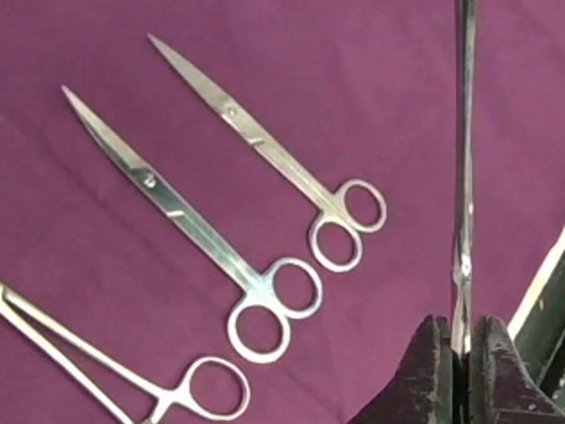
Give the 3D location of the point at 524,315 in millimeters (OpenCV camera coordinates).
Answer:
(133, 58, 411)

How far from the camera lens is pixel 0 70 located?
0.325 m

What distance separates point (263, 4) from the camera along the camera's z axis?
395 millimetres

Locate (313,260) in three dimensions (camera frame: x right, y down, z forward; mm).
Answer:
(15, 22, 362)

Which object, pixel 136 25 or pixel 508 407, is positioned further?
pixel 136 25

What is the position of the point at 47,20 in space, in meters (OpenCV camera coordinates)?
(-0.090, -0.076, 0.340)

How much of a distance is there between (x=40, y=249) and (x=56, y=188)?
0.082 ft

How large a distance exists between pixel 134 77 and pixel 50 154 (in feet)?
0.166

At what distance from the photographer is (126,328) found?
0.314 m

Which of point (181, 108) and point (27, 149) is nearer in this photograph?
point (27, 149)

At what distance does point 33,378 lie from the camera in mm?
295

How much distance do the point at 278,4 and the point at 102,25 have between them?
0.090m

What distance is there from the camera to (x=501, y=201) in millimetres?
431

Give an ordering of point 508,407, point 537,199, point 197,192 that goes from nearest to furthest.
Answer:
point 508,407 < point 197,192 < point 537,199

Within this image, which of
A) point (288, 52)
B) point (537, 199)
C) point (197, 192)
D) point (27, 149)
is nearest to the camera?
point (27, 149)

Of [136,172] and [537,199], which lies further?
[537,199]

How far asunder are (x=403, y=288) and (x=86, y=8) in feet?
0.611

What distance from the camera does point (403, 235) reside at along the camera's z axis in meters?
0.389

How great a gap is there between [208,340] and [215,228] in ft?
0.160

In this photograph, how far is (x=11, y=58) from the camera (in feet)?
1.078

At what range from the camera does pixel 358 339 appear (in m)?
0.358

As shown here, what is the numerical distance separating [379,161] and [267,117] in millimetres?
63

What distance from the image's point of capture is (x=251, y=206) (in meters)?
0.356
